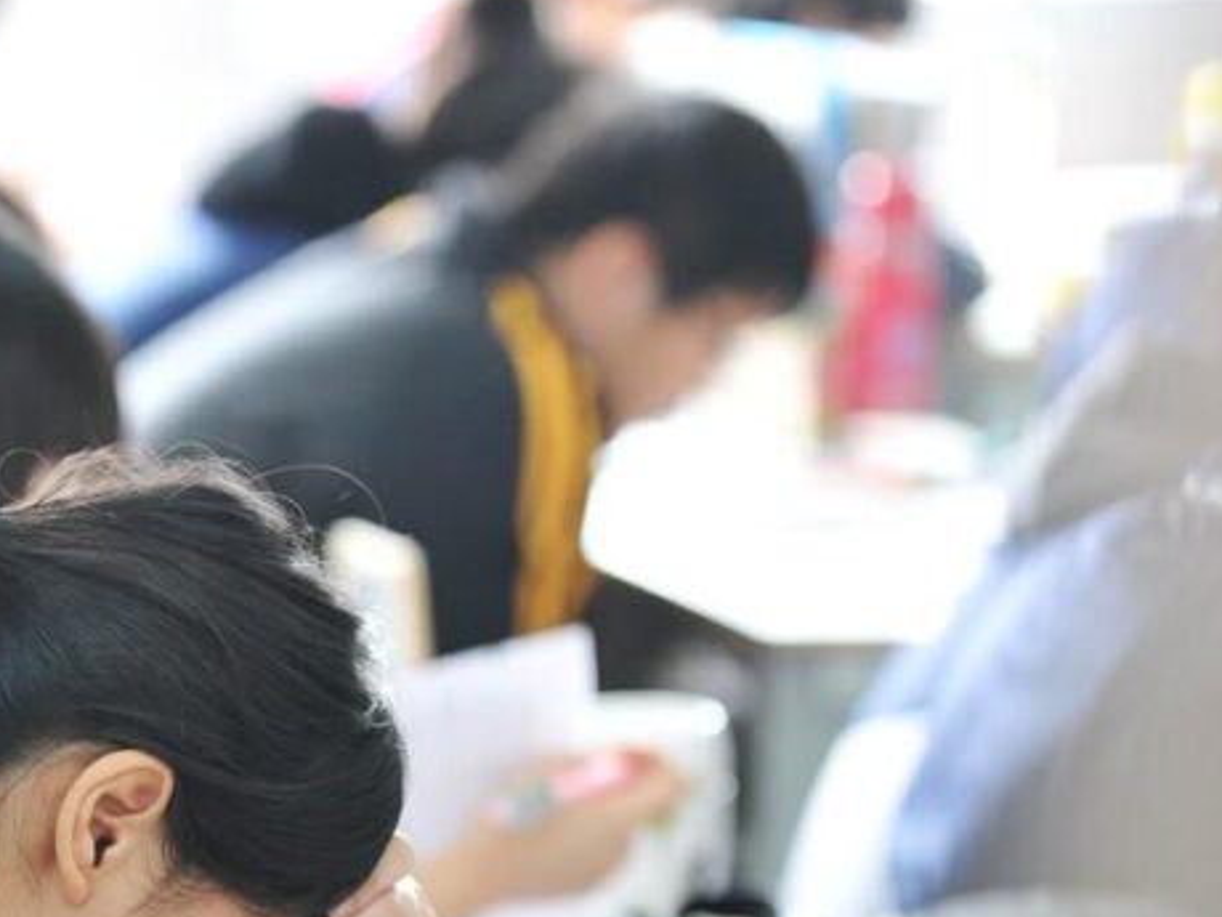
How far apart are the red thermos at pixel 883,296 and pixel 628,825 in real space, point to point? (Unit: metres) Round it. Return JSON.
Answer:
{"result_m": 1.7}
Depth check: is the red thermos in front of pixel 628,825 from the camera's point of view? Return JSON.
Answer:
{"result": false}
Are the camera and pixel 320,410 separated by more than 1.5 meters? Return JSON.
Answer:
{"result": true}
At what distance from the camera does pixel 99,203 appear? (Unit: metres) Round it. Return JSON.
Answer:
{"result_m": 4.7}
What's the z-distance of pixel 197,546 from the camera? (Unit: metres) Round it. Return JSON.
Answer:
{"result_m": 1.4}
